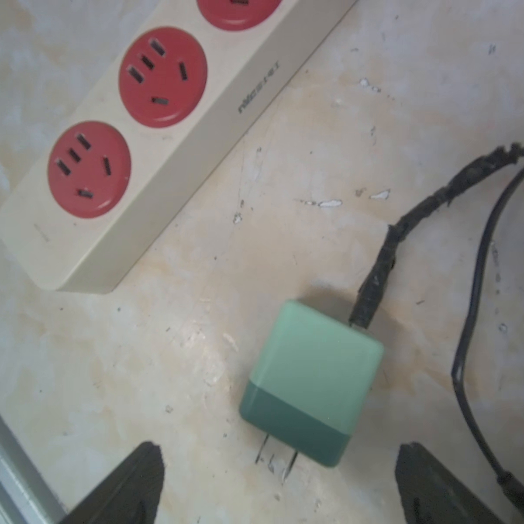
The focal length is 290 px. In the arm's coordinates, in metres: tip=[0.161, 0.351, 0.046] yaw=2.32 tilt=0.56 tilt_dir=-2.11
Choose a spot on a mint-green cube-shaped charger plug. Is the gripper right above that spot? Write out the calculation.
Mint-green cube-shaped charger plug: pixel (312, 375)
Where the gripper would land: (286, 437)
Offset right in the image ≈ 0.009 m
Offset up in the image ≈ 0.020 m
Image right, in the arm's axes = (cos(yaw), sin(yaw)) = (cos(2.32), sin(2.32)) = (-0.681, 0.732)
Image up, in the arm's axes = (-sin(yaw), cos(yaw)) = (-0.732, -0.681)
Move = offset right × image right + offset up × image up = 0.009 × (-0.681, 0.732) + 0.020 × (-0.732, -0.681) = (-0.021, -0.007) m
Target = tip + move = (0.161, 0.351) + (-0.021, -0.007) = (0.140, 0.344) m
Length of the move = √((-0.021)² + (-0.007)²) = 0.022 m
Lined up (within 0.02 m)? 0.022 ≥ 0.02, so no
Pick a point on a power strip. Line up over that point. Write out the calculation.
Power strip: pixel (94, 202)
Where the gripper would land: (286, 437)
Offset right in the image ≈ -0.077 m
Offset up in the image ≈ 0.081 m
Image right, in the arm's axes = (cos(yaw), sin(yaw)) = (cos(2.32), sin(2.32)) = (-0.681, 0.732)
Image up, in the arm's axes = (-sin(yaw), cos(yaw)) = (-0.732, -0.681)
Move = offset right × image right + offset up × image up = -0.077 × (-0.681, 0.732) + 0.081 × (-0.732, -0.681) = (-0.007, -0.112) m
Target = tip + move = (0.161, 0.351) + (-0.007, -0.112) = (0.154, 0.239) m
Length of the move = √((-0.007)² + (-0.112)²) = 0.112 m
Lined up to begin with (within 0.02 m)? 0.112 ≥ 0.02, so no
